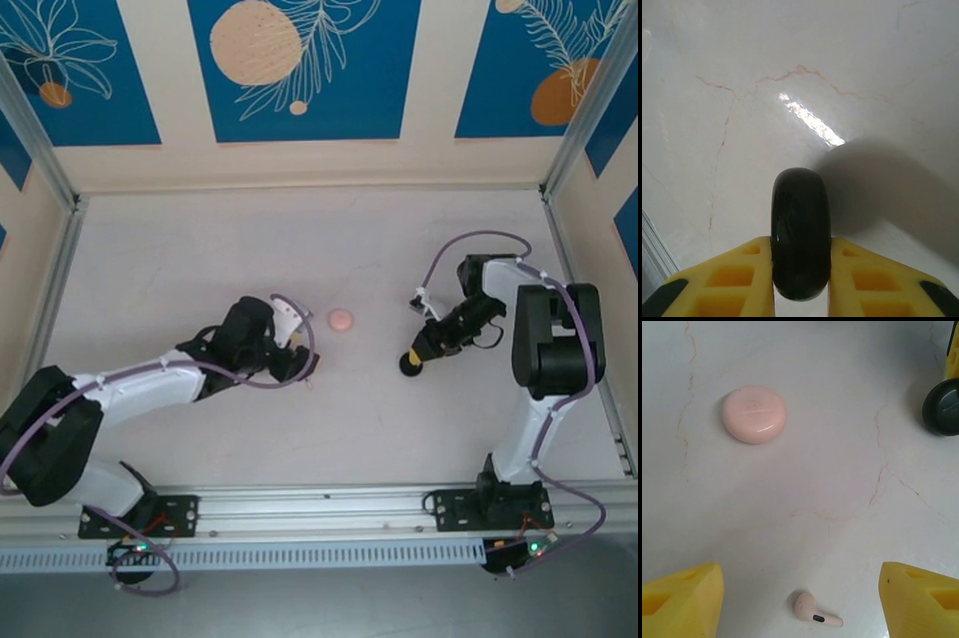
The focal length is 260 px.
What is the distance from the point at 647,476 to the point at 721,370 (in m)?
0.111

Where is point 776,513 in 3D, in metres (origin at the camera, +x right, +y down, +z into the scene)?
(-0.017, 0.025, 0.188)

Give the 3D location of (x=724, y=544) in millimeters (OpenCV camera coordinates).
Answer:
(-51, 44, 174)

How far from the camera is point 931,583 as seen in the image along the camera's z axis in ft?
0.236

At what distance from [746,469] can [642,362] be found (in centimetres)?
13.1

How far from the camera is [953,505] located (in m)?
0.218

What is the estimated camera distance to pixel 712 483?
0.188 m

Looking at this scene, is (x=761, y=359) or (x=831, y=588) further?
(x=761, y=359)

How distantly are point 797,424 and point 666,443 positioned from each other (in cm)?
10.4

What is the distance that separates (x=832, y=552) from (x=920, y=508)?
3.32 inches

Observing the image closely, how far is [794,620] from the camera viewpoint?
16.4 cm

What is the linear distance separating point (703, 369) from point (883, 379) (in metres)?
0.171

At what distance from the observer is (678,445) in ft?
0.638

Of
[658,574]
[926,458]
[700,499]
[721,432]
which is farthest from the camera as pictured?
[926,458]

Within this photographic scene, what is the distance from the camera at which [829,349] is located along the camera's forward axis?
0.261m

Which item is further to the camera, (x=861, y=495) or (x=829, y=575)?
(x=861, y=495)

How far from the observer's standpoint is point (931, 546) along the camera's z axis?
20.1 cm

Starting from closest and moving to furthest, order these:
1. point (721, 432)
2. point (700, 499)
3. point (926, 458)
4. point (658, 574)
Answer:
point (658, 574) → point (700, 499) → point (721, 432) → point (926, 458)

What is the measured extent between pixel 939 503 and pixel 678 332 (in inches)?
10.88

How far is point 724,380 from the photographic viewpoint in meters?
0.224

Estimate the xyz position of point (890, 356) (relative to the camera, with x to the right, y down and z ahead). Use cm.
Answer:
(9.5, -13.0, 27.4)

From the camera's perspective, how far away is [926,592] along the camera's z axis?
0.068m

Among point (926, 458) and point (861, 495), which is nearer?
point (861, 495)
